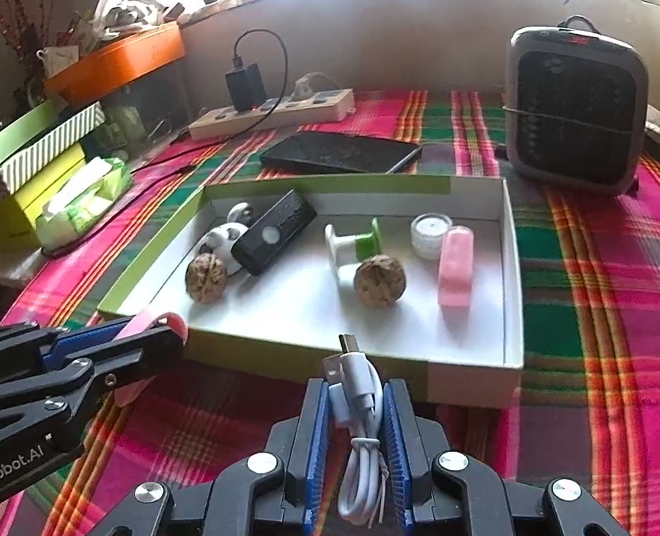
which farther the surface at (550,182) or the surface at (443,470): the surface at (550,182)
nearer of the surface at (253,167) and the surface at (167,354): the surface at (167,354)
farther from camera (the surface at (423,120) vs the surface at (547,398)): the surface at (423,120)
